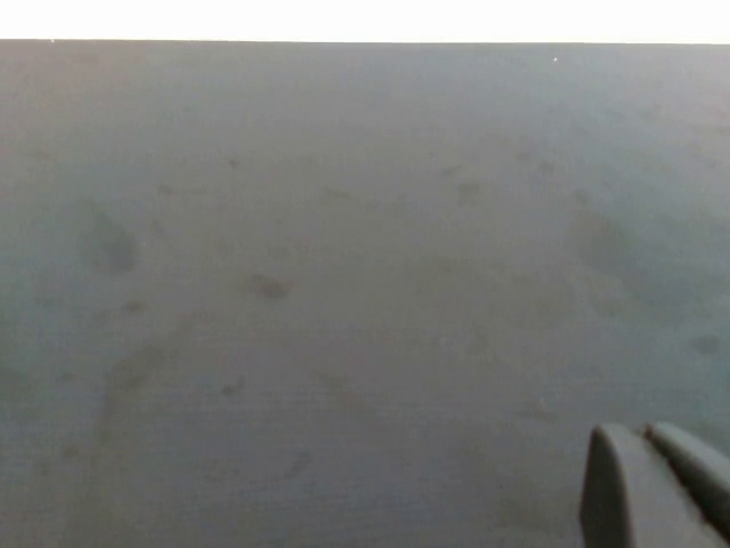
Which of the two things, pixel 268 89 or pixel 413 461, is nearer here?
pixel 413 461

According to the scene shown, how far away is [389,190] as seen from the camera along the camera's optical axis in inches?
14.65

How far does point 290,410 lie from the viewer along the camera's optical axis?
0.852 ft

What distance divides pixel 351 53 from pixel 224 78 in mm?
104

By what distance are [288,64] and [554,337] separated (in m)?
0.27

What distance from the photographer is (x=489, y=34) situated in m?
0.55

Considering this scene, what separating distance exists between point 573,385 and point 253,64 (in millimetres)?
303

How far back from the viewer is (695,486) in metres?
0.09

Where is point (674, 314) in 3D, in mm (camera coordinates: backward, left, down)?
(-330, -152, 16)

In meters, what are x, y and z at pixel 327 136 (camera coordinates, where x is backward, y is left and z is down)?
(-0.405, 0.016, -0.086)

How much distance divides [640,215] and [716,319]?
0.254ft

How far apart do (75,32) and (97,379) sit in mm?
322

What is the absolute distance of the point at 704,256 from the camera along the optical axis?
36.6cm

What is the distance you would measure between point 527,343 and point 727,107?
31.5 centimetres

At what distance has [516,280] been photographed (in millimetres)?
332

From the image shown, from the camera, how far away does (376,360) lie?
0.28 meters

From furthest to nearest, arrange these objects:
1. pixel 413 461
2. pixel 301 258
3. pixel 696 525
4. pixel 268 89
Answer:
1. pixel 268 89
2. pixel 301 258
3. pixel 413 461
4. pixel 696 525

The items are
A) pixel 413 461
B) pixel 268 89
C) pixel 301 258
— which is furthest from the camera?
pixel 268 89

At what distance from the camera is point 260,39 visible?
51.1 centimetres

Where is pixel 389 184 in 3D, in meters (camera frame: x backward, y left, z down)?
(-0.376, -0.019, -0.053)

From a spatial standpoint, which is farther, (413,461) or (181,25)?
(181,25)

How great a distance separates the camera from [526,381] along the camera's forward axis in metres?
0.29

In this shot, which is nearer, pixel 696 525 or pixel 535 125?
pixel 696 525
